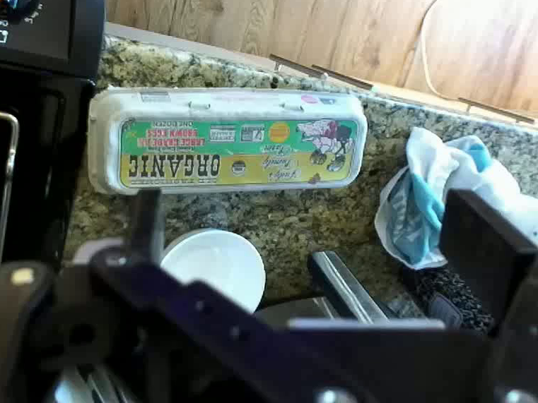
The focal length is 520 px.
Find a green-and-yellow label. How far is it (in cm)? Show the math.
Position in the image: (179, 153)
Edges: (238, 122), (239, 184)
Span in pixels = √((239 − 238)² + (184 − 122)²) = 62 px
Physical span ≈ 6.4 cm
Distance from the camera = focal length × physical span ÷ span in pixels = 520 × 6.4 ÷ 62 = 53.7 cm
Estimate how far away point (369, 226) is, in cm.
67.9
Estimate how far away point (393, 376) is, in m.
0.084
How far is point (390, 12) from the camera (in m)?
1.555
